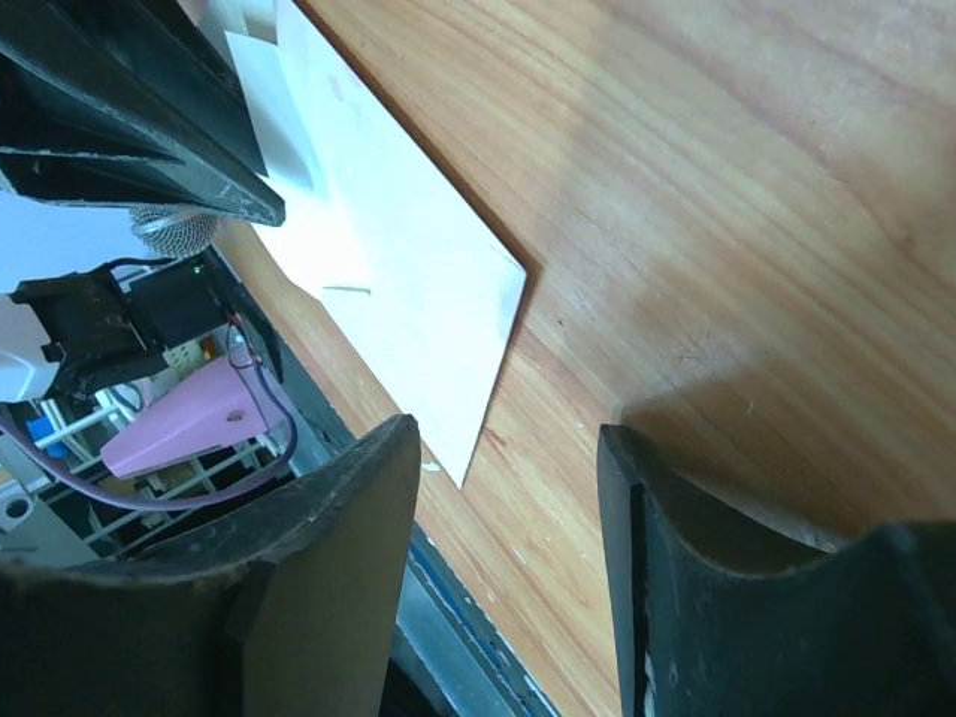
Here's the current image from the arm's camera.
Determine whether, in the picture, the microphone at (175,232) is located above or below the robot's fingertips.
above

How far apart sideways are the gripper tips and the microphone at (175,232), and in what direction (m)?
0.219 m to the left

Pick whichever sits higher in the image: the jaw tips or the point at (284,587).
the jaw tips

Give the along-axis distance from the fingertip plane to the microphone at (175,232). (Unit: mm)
around 233 mm

